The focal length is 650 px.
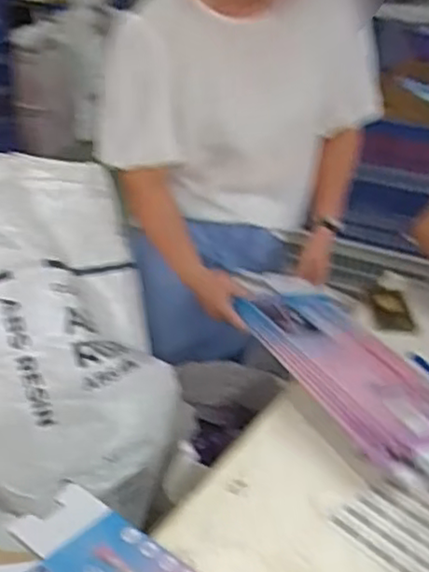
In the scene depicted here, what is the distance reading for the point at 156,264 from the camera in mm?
1300

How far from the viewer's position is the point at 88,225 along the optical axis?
1.145 m

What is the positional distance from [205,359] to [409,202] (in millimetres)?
1371

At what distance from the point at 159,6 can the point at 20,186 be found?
365 mm

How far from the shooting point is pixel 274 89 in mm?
1257

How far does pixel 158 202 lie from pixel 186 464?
0.495m

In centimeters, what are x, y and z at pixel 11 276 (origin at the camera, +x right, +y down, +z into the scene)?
(-30.9, -1.2, 98.8)

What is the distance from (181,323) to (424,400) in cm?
55.3

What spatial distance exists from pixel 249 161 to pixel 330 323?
35.7 cm

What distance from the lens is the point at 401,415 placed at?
3.096 feet

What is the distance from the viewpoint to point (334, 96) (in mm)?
1309

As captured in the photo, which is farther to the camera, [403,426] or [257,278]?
[257,278]

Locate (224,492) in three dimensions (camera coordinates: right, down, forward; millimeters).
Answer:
(13, 270, 830)

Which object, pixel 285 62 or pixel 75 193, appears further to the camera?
pixel 285 62

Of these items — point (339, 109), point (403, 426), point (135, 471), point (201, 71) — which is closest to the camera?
point (403, 426)

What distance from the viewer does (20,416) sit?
39.27 inches

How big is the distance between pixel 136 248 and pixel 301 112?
0.390 m

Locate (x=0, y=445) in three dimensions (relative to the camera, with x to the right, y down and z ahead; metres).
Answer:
(-0.346, 0.256, 1.006)

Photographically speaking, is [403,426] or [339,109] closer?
[403,426]

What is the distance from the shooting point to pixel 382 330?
4.281 ft

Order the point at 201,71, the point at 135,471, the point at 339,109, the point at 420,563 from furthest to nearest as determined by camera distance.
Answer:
the point at 339,109 > the point at 201,71 > the point at 135,471 > the point at 420,563

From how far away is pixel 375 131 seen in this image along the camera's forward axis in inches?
99.66

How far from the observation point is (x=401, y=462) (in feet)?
2.831
